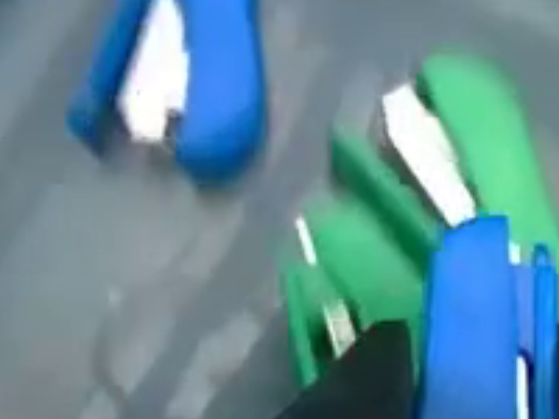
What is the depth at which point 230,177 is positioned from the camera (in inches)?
5.34

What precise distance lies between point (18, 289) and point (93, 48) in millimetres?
37

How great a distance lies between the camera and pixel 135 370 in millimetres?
130

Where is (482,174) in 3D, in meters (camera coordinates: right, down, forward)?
(0.030, -0.005, 0.129)

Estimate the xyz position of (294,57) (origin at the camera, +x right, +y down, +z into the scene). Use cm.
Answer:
(0.3, -2.4, 14.1)

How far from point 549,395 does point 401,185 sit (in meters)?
0.050

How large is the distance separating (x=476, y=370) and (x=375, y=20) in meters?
0.070

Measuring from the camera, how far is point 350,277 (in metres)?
0.130

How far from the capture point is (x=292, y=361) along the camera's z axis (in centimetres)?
13.0

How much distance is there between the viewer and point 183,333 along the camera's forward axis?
131 mm

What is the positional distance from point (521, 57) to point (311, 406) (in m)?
0.081

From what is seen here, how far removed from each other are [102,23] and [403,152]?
0.049 m

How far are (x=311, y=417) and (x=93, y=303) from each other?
2.38 inches

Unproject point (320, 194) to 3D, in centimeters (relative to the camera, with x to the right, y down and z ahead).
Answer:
(0.6, -0.2, 13.6)

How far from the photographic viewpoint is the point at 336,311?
5.04 inches

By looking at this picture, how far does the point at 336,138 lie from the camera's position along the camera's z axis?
0.135 meters

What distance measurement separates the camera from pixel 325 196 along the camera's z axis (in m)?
0.136

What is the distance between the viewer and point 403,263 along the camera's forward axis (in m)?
0.129
